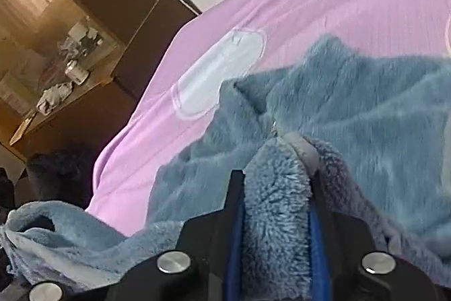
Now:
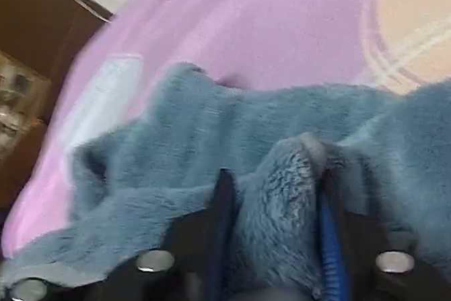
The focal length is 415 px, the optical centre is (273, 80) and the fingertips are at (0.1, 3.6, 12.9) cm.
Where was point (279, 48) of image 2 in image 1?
[391, 36]
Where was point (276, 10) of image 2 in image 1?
[389, 14]
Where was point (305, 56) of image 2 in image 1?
[409, 42]
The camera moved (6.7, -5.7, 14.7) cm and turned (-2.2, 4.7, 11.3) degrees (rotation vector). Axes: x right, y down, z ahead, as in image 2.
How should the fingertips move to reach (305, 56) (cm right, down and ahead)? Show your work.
In image 1: (409, 42)
Lens distortion: too large to triangulate
Depth by eye ≈ 22.7 cm
Right of the camera = (x - centre x) * depth / focal length = (305 - 273) * 22.7 / 415 = 1.8 cm
Down from the camera = (y - centre y) * depth / focal length = (56 - 80) * 22.7 / 415 = -1.3 cm
Offset = (right, down, depth) - fingertips = (1.8, -1.3, 22.7) - (0.1, 3.6, 12.9) = (1.7, -4.9, 9.8) cm
Between the fingers? no
